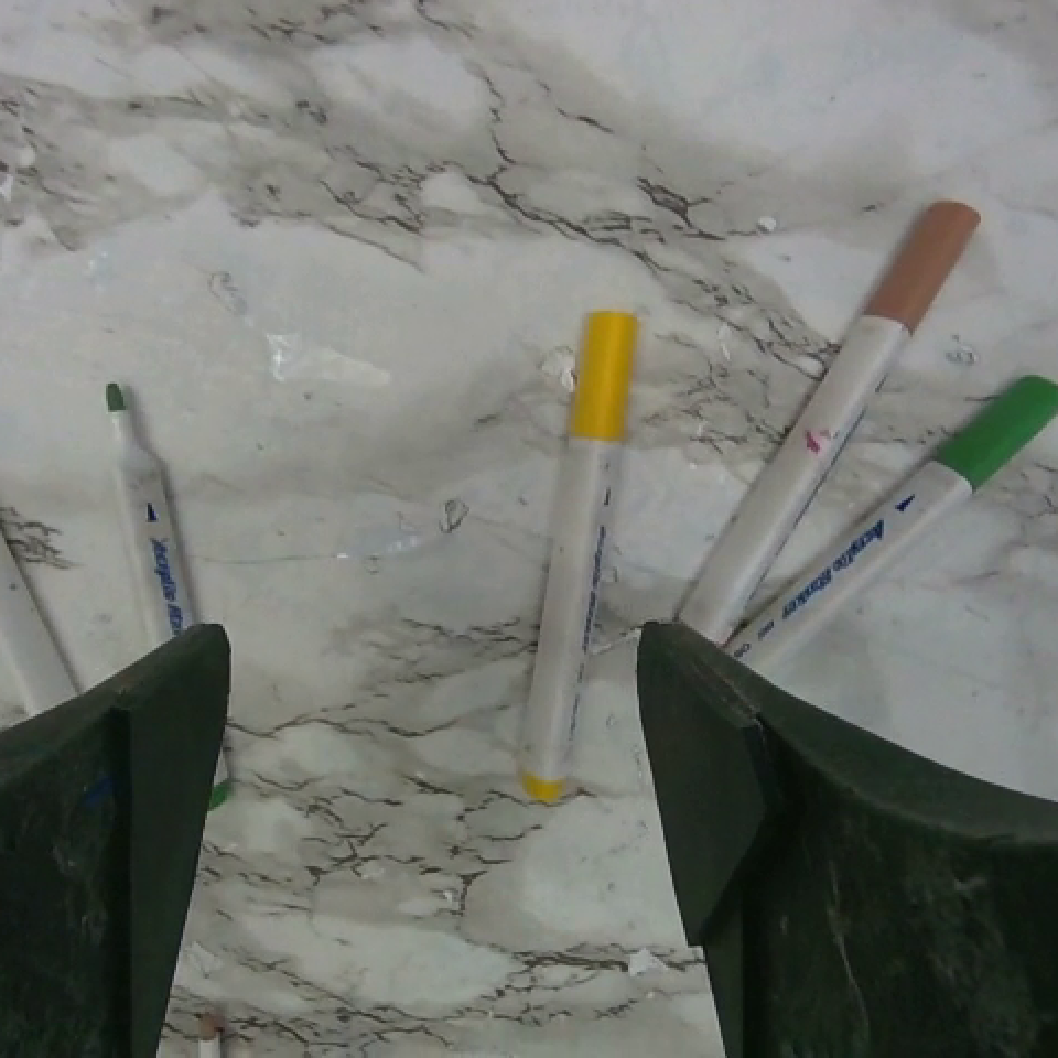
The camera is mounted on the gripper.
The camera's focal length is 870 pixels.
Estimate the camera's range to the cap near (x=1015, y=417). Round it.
The camera is 20cm from the cap near (x=1015, y=417).
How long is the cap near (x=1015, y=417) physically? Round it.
It's 3cm long.
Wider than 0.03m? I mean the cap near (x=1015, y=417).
no
